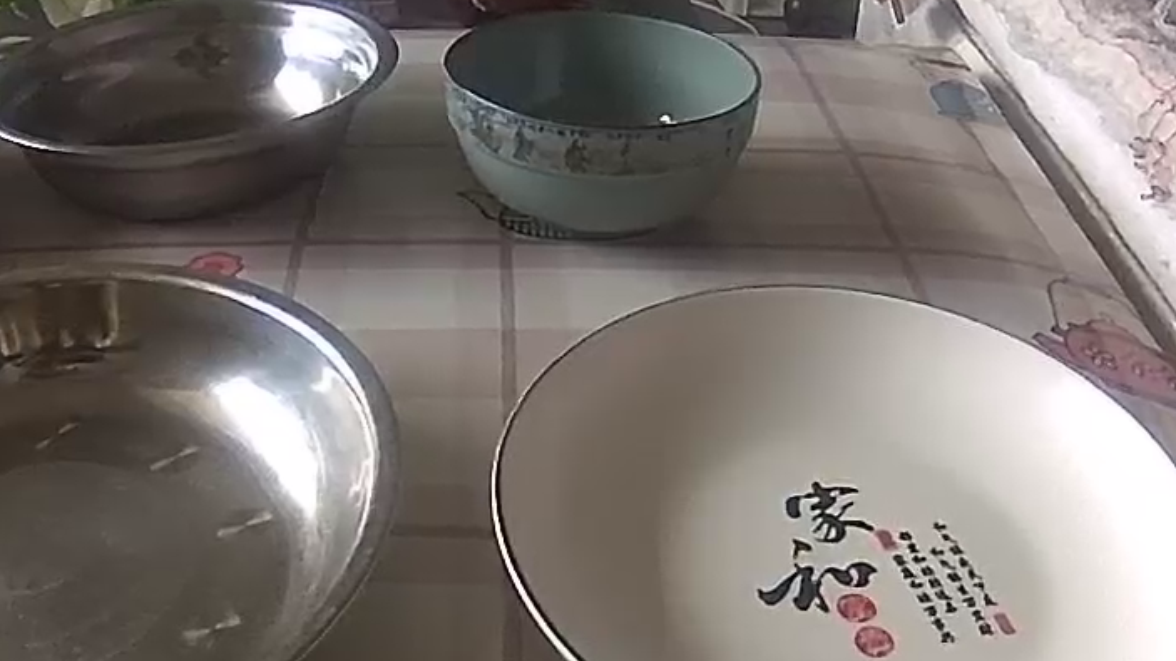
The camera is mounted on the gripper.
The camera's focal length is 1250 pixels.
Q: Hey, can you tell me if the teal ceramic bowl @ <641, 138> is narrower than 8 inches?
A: Yes
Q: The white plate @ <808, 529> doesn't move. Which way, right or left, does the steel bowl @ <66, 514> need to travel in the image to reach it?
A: Right
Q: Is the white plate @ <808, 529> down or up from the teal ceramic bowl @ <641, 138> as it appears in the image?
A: Down
